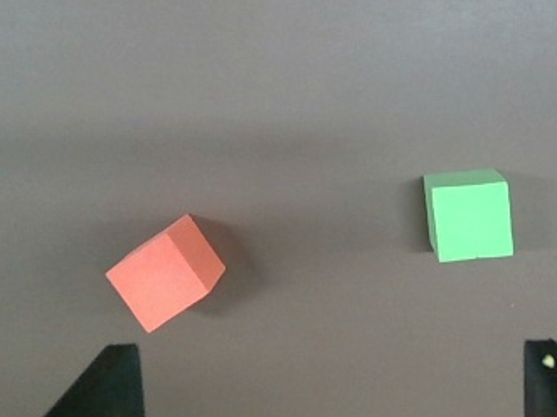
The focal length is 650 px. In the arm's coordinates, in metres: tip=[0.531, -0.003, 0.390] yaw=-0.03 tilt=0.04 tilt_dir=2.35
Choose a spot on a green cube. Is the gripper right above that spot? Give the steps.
Green cube: pixel (468, 212)
Spot straight below the gripper: (372, 141)
Error right in the image ≈ 0.075 m
Error up in the image ≈ -0.049 m
Image right, in the arm's axes = (cos(yaw), sin(yaw)) = (cos(-0.03), sin(-0.03)) = (1.000, -0.030)
Image up, in the arm's axes = (-sin(yaw), cos(yaw)) = (0.030, 1.000)
Move = error right × image right + error up × image up = 0.075 × (1.000, -0.030) + (-0.049) × (0.030, 1.000) = (0.074, -0.051) m
New position = tip + move = (0.531, -0.003) + (0.074, -0.051) = (0.605, -0.054) m
Distance to move = √(0.074² + (-0.051)²) = 0.090 m
Lined up (within 0.02 m)? 0.090 ≥ 0.02, so no
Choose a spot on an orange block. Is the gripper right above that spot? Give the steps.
Orange block: pixel (174, 269)
Spot straight below the gripper: (372, 141)
Error right in the image ≈ -0.155 m
Error up in the image ≈ -0.093 m
Image right, in the arm's axes = (cos(yaw), sin(yaw)) = (cos(-0.03), sin(-0.03)) = (1.000, -0.030)
Image up, in the arm's axes = (-sin(yaw), cos(yaw)) = (0.030, 1.000)
Move = error right × image right + error up × image up = -0.155 × (1.000, -0.030) + (-0.093) × (0.030, 1.000) = (-0.158, -0.088) m
New position = tip + move = (0.531, -0.003) + (-0.158, -0.088) = (0.373, -0.091) m
Distance to move = √((-0.158)² + (-0.088)²) = 0.181 m
Lined up (within 0.02 m)? 0.181 ≥ 0.02, so no
